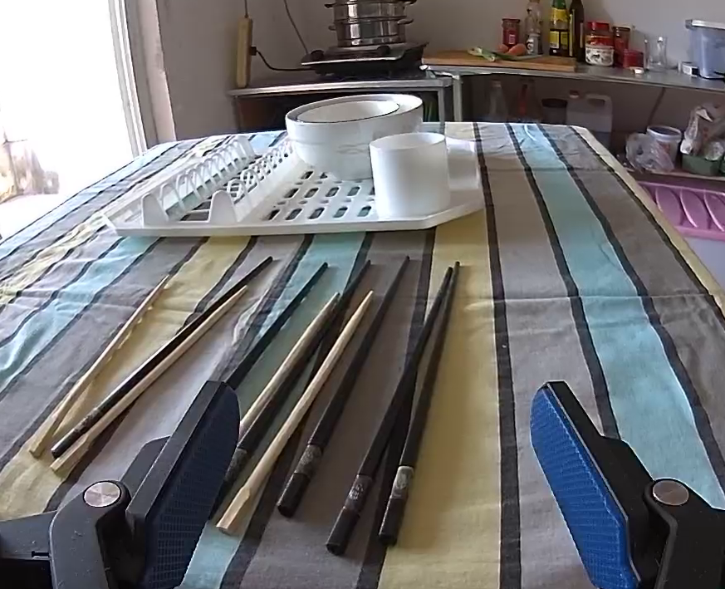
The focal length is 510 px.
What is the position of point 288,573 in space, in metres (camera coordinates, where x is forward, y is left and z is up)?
(0.175, 0.029, -0.108)

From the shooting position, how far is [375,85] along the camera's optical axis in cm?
137.3

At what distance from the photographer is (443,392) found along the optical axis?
10.29 inches

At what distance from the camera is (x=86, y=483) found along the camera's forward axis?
0.21m

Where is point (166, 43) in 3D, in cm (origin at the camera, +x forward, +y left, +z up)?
(127.0, 57.3, 71.1)

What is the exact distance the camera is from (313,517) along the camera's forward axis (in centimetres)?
20.0

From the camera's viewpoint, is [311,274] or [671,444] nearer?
[671,444]

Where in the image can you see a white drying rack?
(301, 210)

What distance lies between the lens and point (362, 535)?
18.9 cm

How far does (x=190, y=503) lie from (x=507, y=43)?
1.81 meters

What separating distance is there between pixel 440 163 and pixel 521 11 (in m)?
1.49

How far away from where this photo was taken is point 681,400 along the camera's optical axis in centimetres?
22.8

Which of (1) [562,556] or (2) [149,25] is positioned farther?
(2) [149,25]

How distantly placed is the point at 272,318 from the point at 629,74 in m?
1.35

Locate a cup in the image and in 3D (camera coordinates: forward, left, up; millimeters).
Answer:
[409,185], at (420, -39, 91)

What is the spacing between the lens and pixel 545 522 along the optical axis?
0.601 feet

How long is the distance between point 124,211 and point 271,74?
139.1 cm

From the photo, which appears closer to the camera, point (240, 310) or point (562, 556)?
point (562, 556)

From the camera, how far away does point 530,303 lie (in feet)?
1.06
